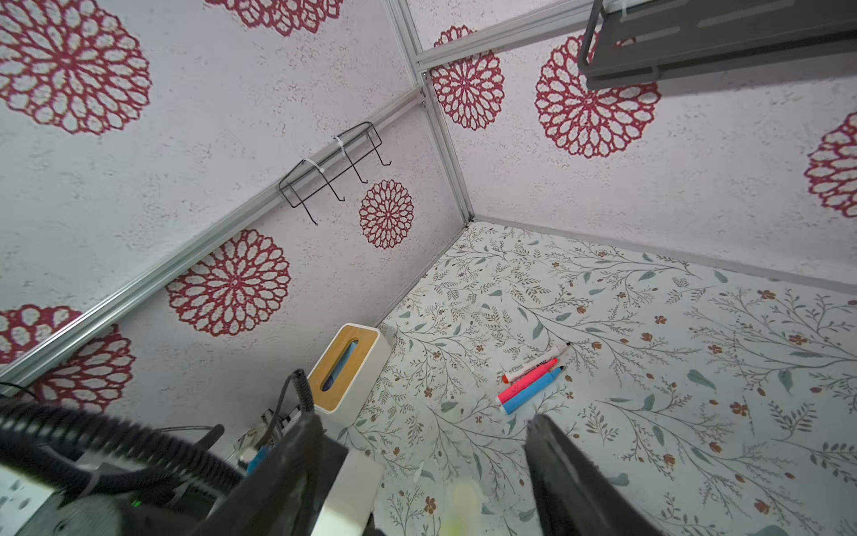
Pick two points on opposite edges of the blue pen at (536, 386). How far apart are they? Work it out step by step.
Physical size ≈ 12.0 cm
Edges: (503, 411), (564, 367)
Size in the image = √((564 - 503)² + (411 - 367)²) = 75 px
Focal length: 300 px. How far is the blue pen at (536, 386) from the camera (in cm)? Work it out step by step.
Depth = focal length · physical size / size in the image = 300 · 12.0 / 75 = 48.0 cm
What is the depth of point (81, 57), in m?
0.407
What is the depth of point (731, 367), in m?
0.411
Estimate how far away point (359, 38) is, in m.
0.640
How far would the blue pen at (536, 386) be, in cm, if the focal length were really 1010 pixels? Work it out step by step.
Depth = focal length · physical size / size in the image = 1010 · 12.0 / 75 = 161.6 cm
